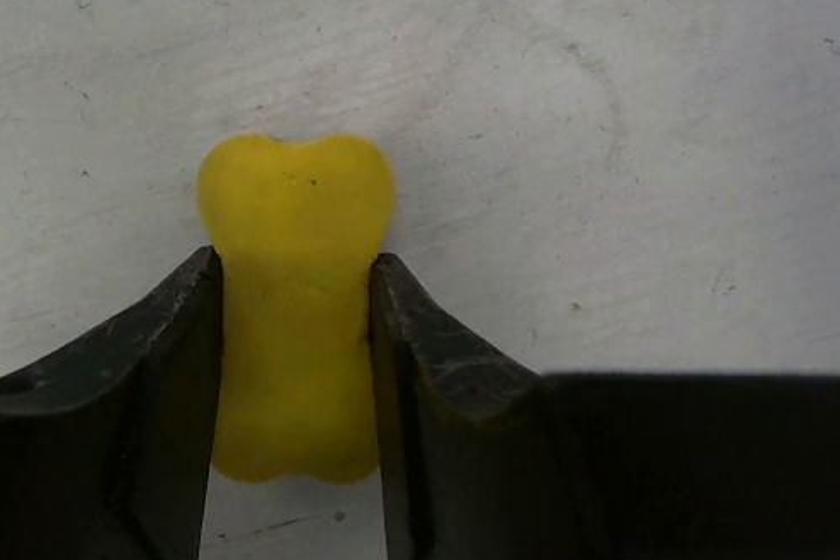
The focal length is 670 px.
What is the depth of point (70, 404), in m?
0.065
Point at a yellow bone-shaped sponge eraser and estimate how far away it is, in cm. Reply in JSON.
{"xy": [293, 211], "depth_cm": 13.2}
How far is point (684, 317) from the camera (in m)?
0.151
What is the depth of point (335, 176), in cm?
13.3
